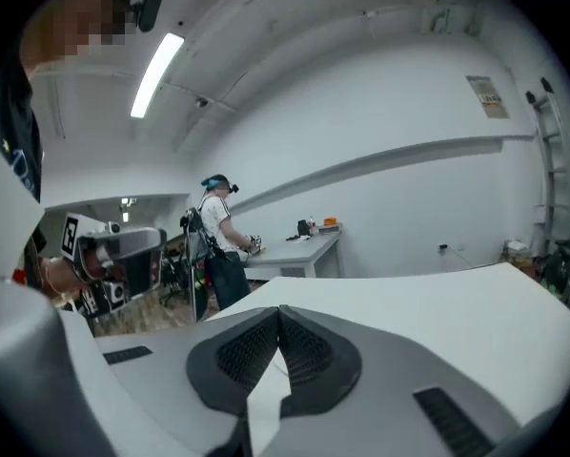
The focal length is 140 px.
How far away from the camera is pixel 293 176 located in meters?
1.828

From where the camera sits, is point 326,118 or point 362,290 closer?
point 362,290

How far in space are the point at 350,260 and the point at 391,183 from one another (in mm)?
999

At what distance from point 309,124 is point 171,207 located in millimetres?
4024

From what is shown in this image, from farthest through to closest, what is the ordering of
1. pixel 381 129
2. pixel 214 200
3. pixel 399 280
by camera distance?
pixel 381 129 > pixel 214 200 > pixel 399 280

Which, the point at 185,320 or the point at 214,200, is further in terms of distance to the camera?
the point at 185,320

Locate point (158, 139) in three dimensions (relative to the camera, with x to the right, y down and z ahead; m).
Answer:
(-2.687, -1.949, 2.200)

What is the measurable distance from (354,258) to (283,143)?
68.39 inches

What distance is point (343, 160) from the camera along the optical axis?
1.483m

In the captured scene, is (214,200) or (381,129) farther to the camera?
(381,129)

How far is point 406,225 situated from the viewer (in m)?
1.300

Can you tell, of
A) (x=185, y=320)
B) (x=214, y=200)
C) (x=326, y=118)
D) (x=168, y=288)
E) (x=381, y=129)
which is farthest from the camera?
(x=168, y=288)

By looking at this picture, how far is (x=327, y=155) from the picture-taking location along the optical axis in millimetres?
1559

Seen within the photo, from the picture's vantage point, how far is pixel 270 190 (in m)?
2.023

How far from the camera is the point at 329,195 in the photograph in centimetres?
168.5

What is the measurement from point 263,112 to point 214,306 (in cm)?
312.7

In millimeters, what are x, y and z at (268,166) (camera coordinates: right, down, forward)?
(-236, -895, 1984)

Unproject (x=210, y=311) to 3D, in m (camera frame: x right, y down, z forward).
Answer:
(-1.147, 1.275, 1.863)

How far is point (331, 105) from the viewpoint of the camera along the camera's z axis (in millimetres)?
1395

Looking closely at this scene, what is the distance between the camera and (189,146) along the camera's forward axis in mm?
2626

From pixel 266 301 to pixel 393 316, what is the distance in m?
0.370

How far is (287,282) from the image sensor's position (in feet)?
1.838

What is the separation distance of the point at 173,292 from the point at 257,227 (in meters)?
2.565
